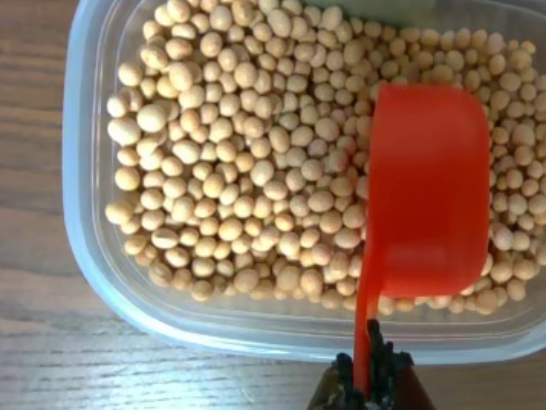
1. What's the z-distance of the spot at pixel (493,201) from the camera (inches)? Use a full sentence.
The estimated depth of the spot at pixel (493,201) from the camera is 6.3 inches.
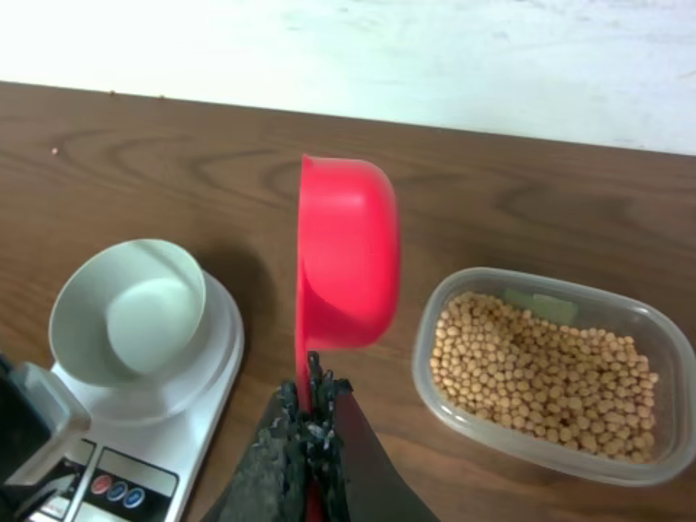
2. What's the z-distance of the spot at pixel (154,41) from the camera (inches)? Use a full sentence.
The estimated depth of the spot at pixel (154,41) from the camera is 20.3 inches.
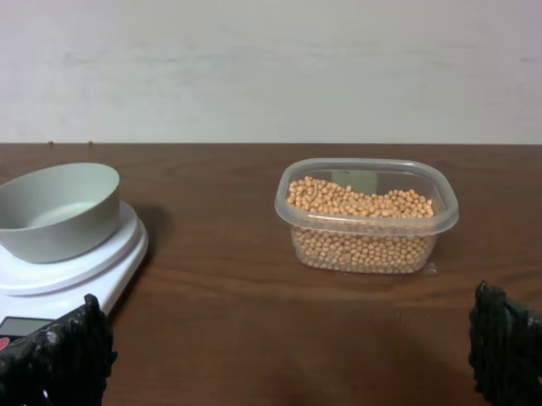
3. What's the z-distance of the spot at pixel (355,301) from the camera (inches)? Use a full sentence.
The estimated depth of the spot at pixel (355,301) from the camera is 12.5 inches.
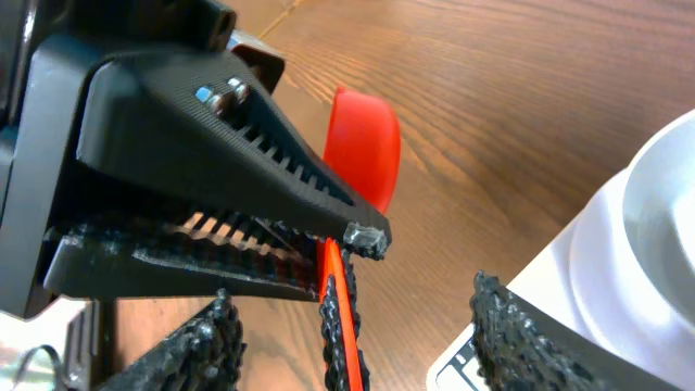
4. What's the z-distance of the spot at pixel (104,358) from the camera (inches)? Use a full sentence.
The estimated depth of the spot at pixel (104,358) from the camera is 15.2 inches.
